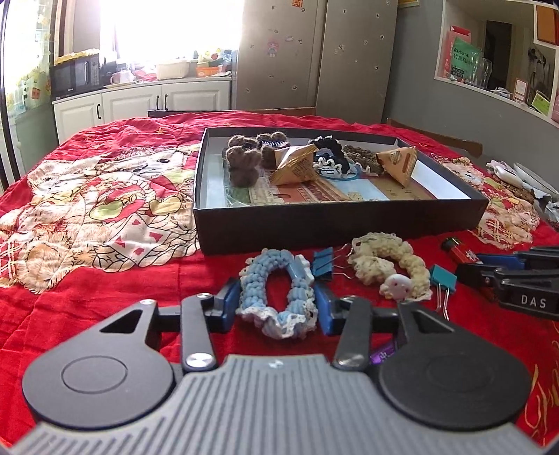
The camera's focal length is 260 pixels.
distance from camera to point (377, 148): 0.402 m
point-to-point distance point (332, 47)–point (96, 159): 1.348 m
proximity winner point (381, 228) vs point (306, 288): point (306, 288)
